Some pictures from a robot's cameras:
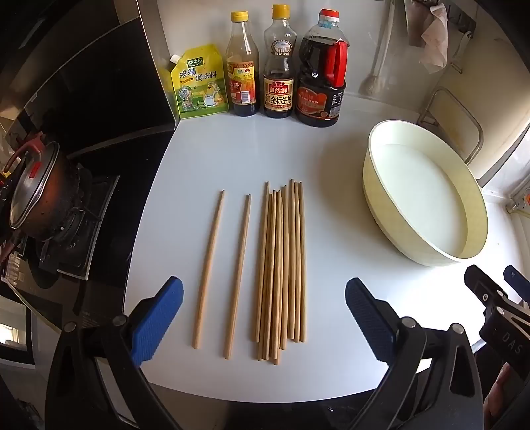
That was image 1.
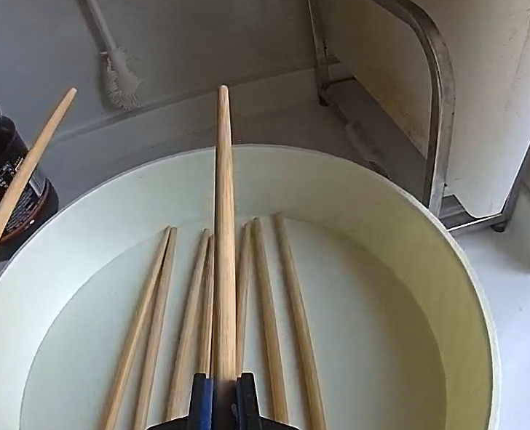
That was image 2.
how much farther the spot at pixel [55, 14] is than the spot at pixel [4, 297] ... 3.7 inches.
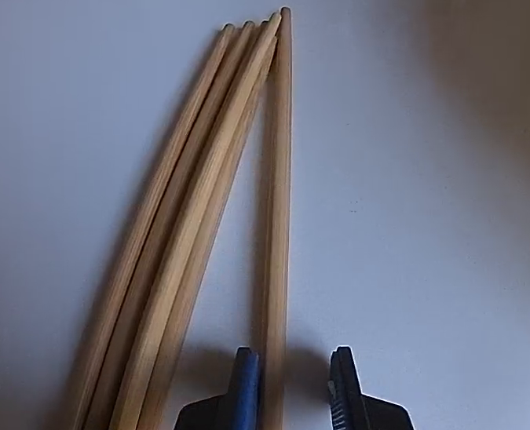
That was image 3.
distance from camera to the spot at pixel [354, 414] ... 3.4 inches.
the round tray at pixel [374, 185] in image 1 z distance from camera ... 9.8 inches.
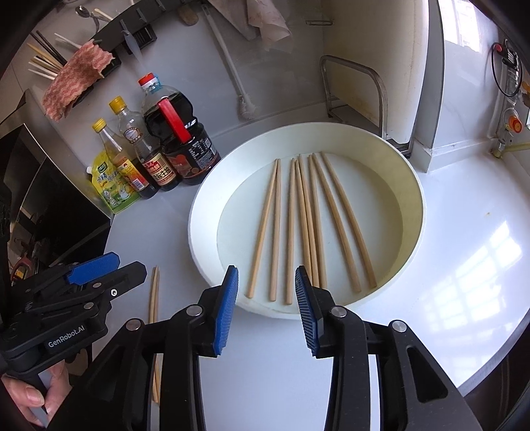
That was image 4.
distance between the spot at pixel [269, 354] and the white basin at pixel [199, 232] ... 6.9 inches.
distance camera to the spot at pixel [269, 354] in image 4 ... 8.2 inches.
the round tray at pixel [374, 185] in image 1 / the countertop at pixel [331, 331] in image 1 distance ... 8.1 inches.
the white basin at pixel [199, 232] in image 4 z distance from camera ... 10.0 inches.
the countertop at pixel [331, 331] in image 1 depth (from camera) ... 8.9 inches.
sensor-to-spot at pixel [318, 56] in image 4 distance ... 12.8 inches.
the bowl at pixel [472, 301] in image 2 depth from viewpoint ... 7.7 inches.
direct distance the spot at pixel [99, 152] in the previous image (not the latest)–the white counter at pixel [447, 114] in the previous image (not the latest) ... 5.1 inches.
